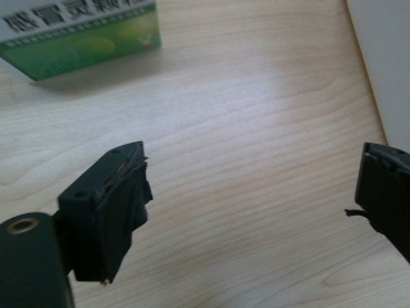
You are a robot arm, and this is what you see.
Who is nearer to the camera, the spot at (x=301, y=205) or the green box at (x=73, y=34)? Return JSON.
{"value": "green box at (x=73, y=34)"}

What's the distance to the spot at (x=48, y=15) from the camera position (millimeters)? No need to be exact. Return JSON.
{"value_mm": 125}

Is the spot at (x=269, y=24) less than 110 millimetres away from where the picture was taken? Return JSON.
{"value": false}

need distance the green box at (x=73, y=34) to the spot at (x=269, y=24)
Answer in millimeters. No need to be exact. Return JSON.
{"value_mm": 126}

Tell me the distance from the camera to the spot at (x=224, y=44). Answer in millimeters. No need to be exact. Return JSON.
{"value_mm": 189}

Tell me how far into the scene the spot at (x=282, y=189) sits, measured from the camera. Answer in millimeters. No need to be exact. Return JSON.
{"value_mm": 181}

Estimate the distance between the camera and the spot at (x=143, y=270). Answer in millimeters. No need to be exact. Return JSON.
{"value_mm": 170}

